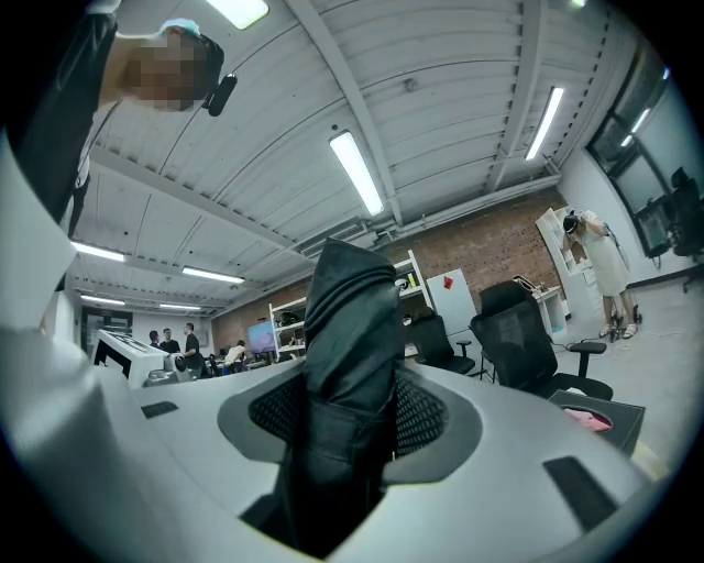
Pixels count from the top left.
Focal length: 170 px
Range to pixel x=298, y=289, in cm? 397.5 centimeters
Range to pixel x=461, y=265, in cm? 266.2 centimeters
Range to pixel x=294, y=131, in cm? 125.0 centimeters
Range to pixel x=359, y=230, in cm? 282.4 centimeters
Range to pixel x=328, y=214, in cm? 261.8 centimeters
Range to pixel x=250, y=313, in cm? 459.0 centimeters
